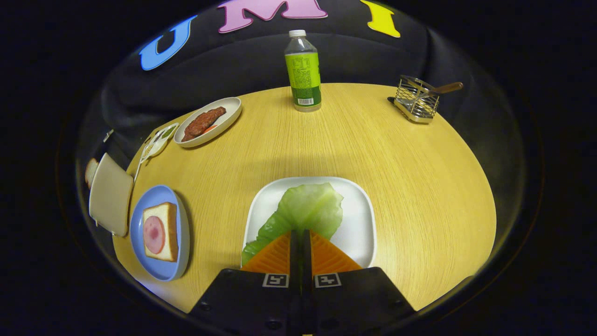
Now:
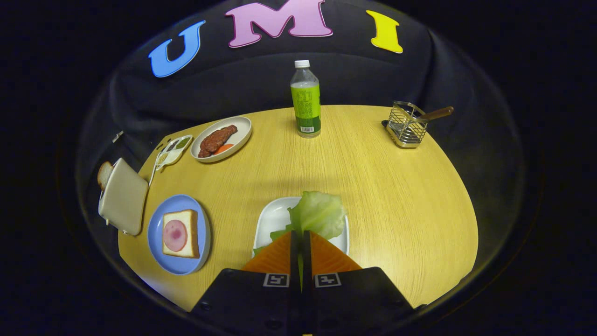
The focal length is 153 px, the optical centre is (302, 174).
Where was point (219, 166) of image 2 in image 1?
[203, 150]
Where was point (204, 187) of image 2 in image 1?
[186, 174]
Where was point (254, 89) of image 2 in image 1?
[245, 70]
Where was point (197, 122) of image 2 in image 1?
[185, 111]
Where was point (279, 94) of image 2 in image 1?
[272, 74]
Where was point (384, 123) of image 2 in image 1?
[390, 99]
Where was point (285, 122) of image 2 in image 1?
[279, 99]
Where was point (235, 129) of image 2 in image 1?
[223, 111]
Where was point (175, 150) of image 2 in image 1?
[160, 140]
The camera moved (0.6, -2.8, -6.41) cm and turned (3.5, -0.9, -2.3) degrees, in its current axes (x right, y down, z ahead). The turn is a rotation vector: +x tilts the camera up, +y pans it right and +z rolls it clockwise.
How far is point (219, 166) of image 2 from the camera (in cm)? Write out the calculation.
In image 1: (203, 150)
Lens distortion: too large to triangulate
Depth ≈ 34.8 cm
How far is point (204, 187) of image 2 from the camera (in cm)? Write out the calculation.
In image 1: (186, 174)
Lens distortion: too large to triangulate
Depth ≈ 30.4 cm
